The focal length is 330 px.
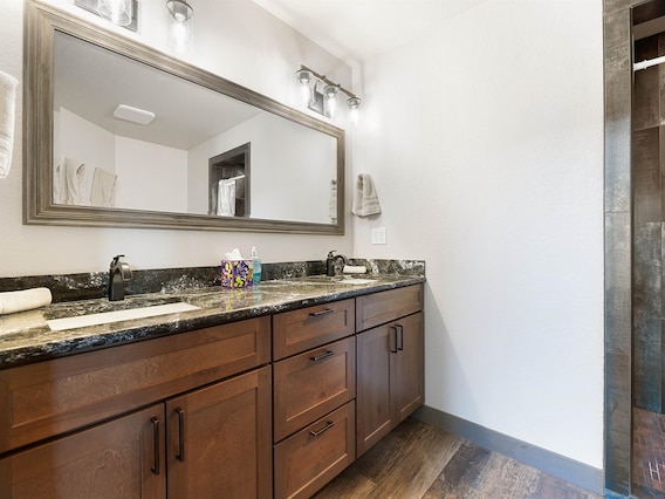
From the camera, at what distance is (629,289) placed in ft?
4.52

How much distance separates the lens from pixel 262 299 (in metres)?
1.25

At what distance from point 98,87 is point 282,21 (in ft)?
3.81

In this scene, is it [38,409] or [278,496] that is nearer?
[38,409]

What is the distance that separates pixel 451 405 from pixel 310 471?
3.35 ft

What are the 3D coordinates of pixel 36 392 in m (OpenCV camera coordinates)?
(-0.62, 0.30, 0.70)

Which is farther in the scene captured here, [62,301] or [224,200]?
[224,200]

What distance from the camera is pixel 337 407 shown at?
1.40 meters

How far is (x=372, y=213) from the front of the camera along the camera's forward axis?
88.8 inches

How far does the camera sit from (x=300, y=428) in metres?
1.24

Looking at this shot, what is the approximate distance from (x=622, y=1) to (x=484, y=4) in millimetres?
656

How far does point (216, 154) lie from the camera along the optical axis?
1652mm

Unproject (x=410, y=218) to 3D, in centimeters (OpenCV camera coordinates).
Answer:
(51, -20, 211)

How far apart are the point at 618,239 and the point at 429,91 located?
1.30 meters

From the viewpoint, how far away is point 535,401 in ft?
5.39

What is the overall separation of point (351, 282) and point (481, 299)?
0.74 meters

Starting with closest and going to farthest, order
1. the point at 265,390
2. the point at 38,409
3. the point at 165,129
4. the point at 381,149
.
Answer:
the point at 38,409 < the point at 265,390 < the point at 165,129 < the point at 381,149

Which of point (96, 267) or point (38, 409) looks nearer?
point (38, 409)

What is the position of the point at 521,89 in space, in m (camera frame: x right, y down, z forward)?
(0.99, -0.84, 1.69)

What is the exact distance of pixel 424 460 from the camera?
167 centimetres

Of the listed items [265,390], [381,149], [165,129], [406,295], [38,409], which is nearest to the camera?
[38,409]

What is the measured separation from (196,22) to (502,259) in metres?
1.95

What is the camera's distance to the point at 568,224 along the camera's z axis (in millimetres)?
1545
